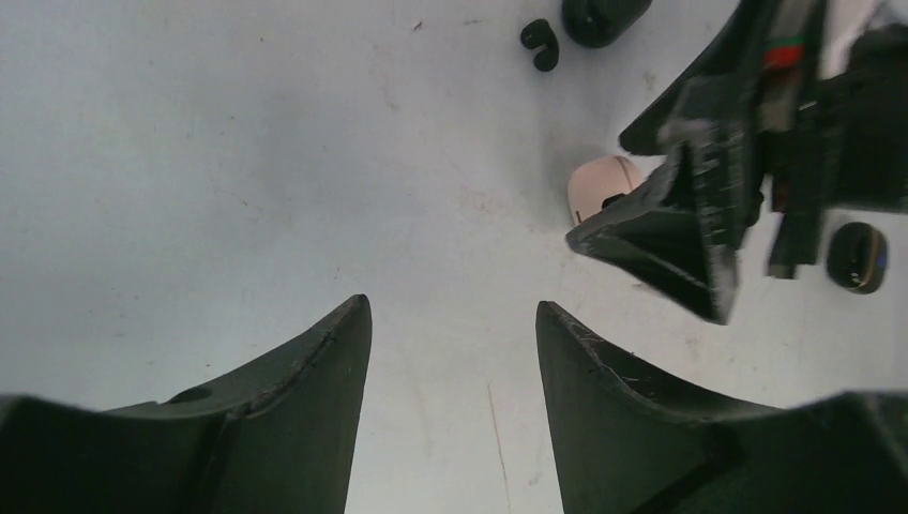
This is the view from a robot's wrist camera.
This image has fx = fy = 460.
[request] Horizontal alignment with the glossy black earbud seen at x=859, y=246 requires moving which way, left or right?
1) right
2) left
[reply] 1
